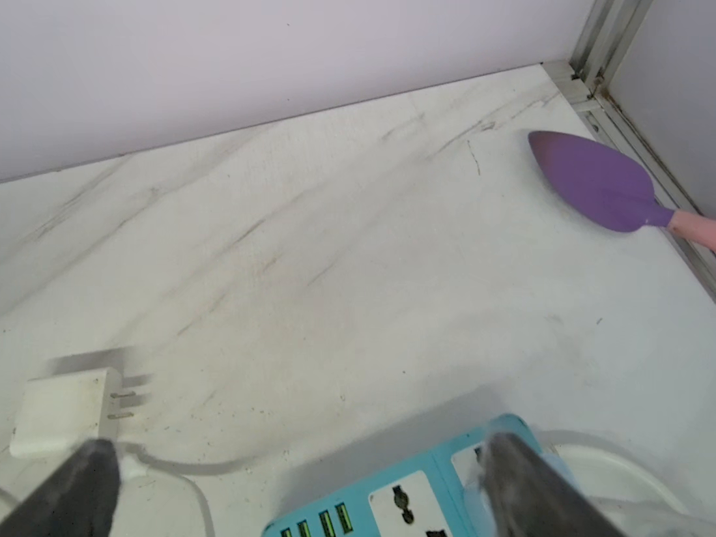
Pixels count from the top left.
How far into the scene is the purple spatula, counting from the camera?
Answer: 34.9 centimetres.
The purple spatula, left or right of the fingertips, and how much?
Answer: Right by 24.0 centimetres.
